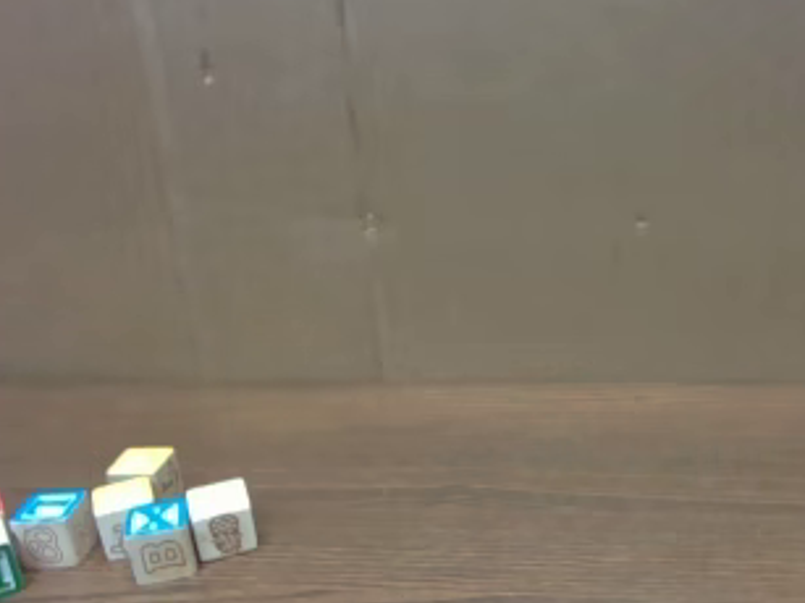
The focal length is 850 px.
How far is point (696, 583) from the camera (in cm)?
41.2
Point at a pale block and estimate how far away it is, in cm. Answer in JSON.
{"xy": [127, 494], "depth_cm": 45.7}
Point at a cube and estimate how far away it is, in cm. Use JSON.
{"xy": [221, 507], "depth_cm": 44.3}
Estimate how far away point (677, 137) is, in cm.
54.6
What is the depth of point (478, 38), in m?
0.54
